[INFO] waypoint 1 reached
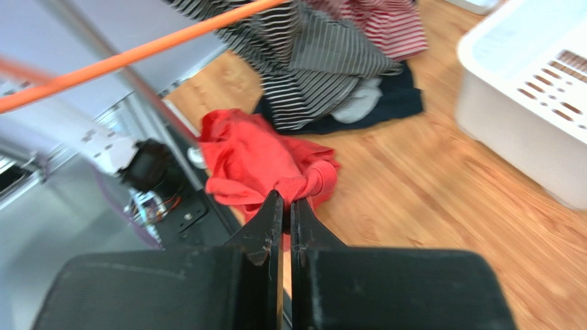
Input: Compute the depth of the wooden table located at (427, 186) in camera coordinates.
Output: roughly 48.0 cm
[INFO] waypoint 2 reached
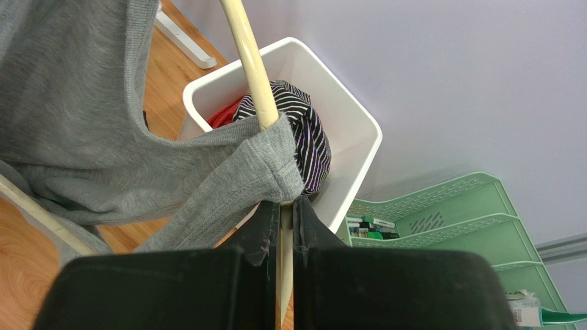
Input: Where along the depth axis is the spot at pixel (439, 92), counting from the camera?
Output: roughly 55.0 cm
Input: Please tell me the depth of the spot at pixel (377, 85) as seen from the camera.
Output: roughly 59.6 cm
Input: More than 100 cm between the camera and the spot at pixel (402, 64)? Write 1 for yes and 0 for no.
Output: 0
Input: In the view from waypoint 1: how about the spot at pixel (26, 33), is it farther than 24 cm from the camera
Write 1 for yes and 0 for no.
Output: 1
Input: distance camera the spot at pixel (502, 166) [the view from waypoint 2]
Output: roughly 56.6 cm
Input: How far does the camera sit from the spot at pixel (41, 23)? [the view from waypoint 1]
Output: roughly 54.8 cm
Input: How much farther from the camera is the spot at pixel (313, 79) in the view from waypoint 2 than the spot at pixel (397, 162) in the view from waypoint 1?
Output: 11.5 cm
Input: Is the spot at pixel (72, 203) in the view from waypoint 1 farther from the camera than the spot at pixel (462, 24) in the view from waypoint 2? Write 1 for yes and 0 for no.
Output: 1
